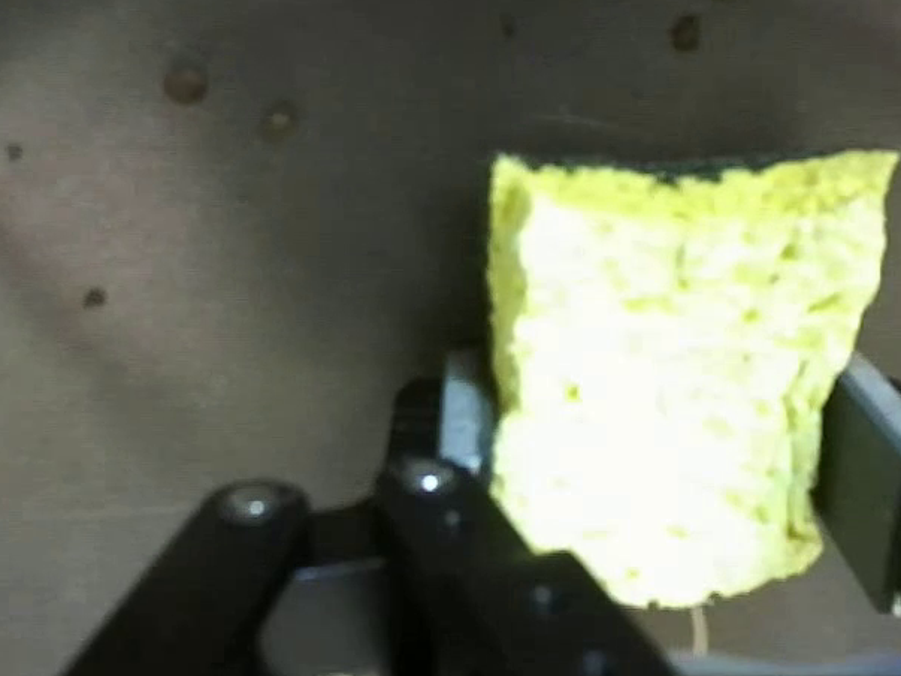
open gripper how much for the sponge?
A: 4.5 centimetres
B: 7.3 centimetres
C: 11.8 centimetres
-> A
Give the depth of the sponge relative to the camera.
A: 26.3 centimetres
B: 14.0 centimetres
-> B
